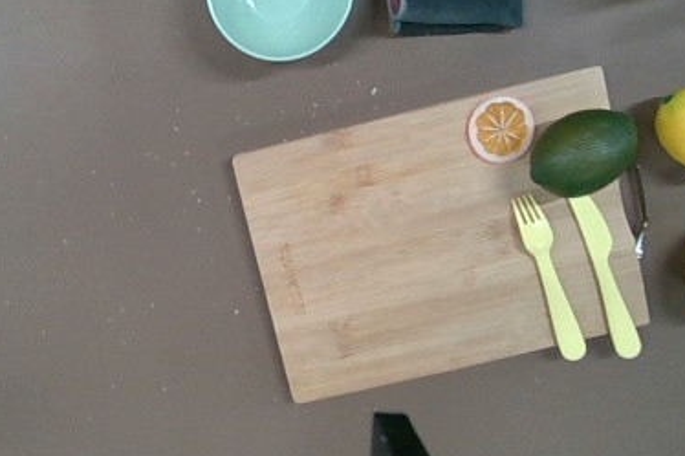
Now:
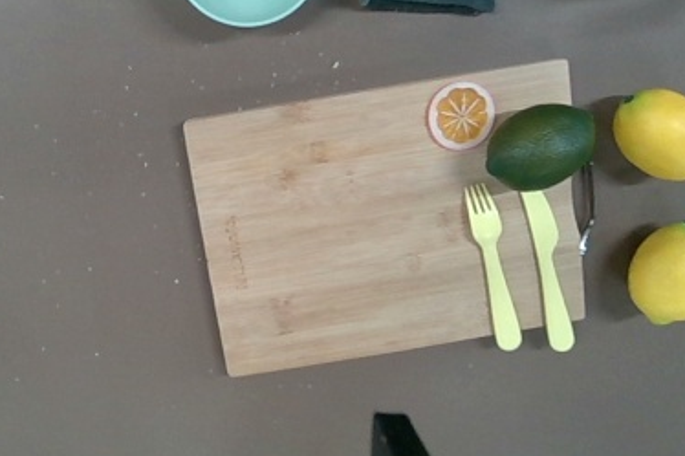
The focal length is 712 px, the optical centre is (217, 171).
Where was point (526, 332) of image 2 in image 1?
[590, 341]
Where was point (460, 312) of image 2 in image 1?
[520, 324]
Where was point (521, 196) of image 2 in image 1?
[569, 204]
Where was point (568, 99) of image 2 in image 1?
[606, 104]
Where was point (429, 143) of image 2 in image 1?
[472, 159]
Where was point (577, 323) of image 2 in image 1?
[642, 328]
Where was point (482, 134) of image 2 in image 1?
[524, 145]
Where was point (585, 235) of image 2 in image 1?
[640, 238]
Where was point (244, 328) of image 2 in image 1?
[306, 354]
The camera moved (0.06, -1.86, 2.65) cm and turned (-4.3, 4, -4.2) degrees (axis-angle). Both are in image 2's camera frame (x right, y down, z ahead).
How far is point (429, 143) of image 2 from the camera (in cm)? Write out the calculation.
Match in image 1: (472, 159)
Lens distortion: small
Without the rotation = (472, 159) rotated by (4.3, -4, 4.2) degrees = (420, 123)
Parallax in y = 123 - 143 = -20 px
Pixels from centre = 123 - 171 = -48 px
Depth = (focal length · move down - pixels from centre · move ahead) / parallax = (712 · (-1.86) - (-48) · 2.65) / (-20) = (-1324.32 - (-127.2)) / (-20) = -1197.12 / (-20) = 59.9 cm
